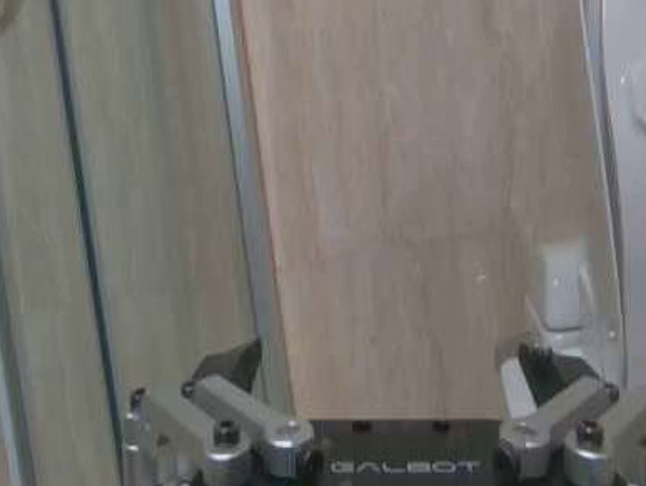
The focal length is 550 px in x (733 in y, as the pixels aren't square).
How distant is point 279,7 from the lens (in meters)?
0.796

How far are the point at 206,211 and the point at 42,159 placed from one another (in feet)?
1.008

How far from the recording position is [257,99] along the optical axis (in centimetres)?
81.3

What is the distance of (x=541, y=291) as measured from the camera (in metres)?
0.651

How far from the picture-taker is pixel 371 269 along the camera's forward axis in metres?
0.800

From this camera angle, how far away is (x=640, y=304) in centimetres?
42.1

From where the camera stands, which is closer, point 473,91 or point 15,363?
point 15,363

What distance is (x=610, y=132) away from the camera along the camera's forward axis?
0.422 metres

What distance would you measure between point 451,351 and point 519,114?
276 mm

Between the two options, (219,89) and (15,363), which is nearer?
(15,363)

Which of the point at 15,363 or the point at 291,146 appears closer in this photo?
the point at 15,363

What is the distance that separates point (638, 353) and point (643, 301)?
0.034m

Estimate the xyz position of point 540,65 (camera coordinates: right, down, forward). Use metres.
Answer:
(0.309, -0.189, 0.737)

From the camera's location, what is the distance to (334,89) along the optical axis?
31.18 inches

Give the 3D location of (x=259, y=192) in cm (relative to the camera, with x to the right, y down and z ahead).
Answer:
(-9.3, -5.6, 80.8)

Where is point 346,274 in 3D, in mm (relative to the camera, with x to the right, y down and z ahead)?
(35, 34, 807)

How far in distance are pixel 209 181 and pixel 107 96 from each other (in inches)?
7.76

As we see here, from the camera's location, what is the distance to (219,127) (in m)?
0.766

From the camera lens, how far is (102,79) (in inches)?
32.25

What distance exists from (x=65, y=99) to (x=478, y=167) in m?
0.534

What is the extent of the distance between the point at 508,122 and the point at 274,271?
1.251 feet
